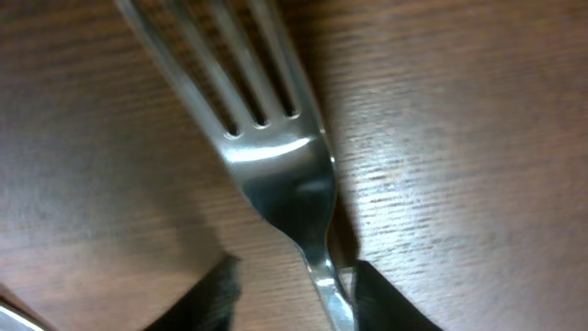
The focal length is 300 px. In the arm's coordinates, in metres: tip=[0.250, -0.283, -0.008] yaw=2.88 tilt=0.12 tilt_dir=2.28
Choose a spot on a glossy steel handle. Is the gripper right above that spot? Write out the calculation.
Glossy steel handle: at (337, 306)
Where the gripper would land: (290, 267)
Error right in the image: about 0.017 m
Error up in the image: about -0.016 m
Image right, in the arm's axes = (cos(yaw), sin(yaw)) = (cos(2.88), sin(2.88)) = (-0.966, 0.259)
Image up, in the arm's axes = (-sin(yaw), cos(yaw)) = (-0.259, -0.966)
Move = error right * image right + error up * image up = 0.017 * (-0.966, 0.259) + (-0.016) * (-0.259, -0.966) = (-0.012, 0.020) m
New position = tip + move = (0.250, -0.283) + (-0.012, 0.020) = (0.238, -0.263) m
Distance to move = sqrt((-0.012)^2 + 0.020^2) = 0.023 m
Lined up (within 0.02 m)? 0.023 >= 0.02, so no
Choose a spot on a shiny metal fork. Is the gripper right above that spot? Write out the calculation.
Shiny metal fork: at (277, 155)
Where the gripper would land: (290, 267)
Error right in the image: about -0.003 m
Error up in the image: about 0.043 m
Image right, in the arm's axes = (cos(yaw), sin(yaw)) = (cos(2.88), sin(2.88)) = (-0.966, 0.259)
Image up, in the arm's axes = (-sin(yaw), cos(yaw)) = (-0.259, -0.966)
Move = error right * image right + error up * image up = -0.003 * (-0.966, 0.259) + 0.043 * (-0.259, -0.966) = (-0.008, -0.042) m
New position = tip + move = (0.250, -0.283) + (-0.008, -0.042) = (0.242, -0.325) m
Distance to move = sqrt((-0.008)^2 + (-0.042)^2) = 0.043 m
Lined up (within 0.02 m)? 0.043 >= 0.02, so no
